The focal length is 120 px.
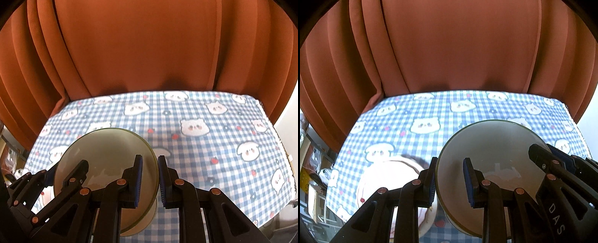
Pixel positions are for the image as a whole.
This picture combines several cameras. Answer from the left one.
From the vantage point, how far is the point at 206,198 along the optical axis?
6.1 centimetres

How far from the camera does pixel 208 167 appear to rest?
276 mm

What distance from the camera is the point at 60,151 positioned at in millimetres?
337

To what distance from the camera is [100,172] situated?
14.3cm

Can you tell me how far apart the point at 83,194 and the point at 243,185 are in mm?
369

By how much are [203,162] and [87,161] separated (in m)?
0.283

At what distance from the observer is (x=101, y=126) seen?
1.352 ft

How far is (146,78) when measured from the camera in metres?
0.489

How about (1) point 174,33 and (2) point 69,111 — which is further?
(2) point 69,111

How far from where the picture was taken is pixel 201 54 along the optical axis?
1.250 feet

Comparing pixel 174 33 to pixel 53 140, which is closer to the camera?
pixel 174 33

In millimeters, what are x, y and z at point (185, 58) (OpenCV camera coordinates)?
(143, -248, 406)

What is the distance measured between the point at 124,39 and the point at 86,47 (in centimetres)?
15.7

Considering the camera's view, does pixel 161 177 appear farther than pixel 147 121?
No

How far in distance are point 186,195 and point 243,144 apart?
389 mm

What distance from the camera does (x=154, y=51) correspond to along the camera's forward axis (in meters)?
0.393

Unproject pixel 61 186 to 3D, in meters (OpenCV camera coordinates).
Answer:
(-0.105, 0.075, 0.097)
